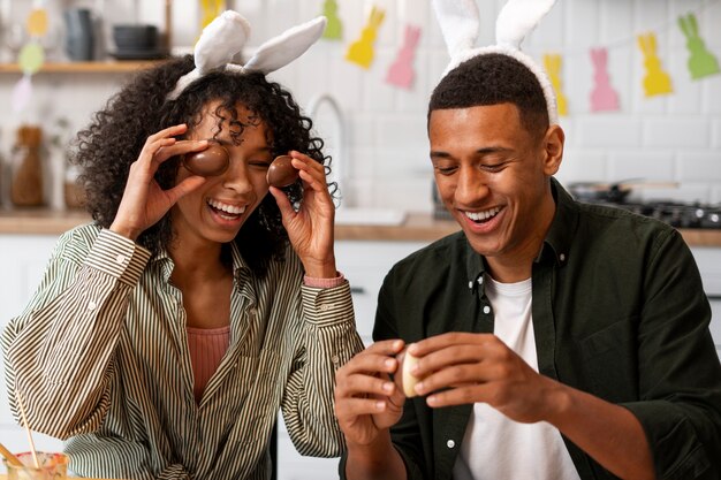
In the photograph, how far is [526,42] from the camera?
3889 millimetres

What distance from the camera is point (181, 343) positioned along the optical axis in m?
1.91

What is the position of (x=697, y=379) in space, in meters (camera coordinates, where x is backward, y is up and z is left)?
(-1.69, -0.22, -0.54)

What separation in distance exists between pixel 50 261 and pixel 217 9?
2.23 metres

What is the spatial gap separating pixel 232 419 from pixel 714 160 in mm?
2565

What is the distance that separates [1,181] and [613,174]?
7.68 feet

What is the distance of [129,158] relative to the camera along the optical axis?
205cm

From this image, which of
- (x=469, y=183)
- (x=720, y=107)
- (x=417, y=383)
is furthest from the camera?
(x=720, y=107)

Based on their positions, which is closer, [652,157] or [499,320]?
[499,320]

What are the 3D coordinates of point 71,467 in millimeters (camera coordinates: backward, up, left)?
(-1924, -415, 524)

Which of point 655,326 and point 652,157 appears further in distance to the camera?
point 652,157

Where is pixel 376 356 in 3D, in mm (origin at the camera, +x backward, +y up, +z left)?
(-1491, -164, -22)

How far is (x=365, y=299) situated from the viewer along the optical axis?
333 centimetres

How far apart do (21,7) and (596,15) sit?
2188 millimetres

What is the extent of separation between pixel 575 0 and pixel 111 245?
2.57 meters

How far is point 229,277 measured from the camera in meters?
2.05

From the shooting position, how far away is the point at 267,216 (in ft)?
6.88

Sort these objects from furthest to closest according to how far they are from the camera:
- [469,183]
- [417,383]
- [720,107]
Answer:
[720,107] > [469,183] > [417,383]

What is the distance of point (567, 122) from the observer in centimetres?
393

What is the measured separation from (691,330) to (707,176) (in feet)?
7.58

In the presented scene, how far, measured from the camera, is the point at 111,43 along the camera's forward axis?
13.4 feet

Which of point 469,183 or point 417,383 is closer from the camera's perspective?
point 417,383

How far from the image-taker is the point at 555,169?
1854mm
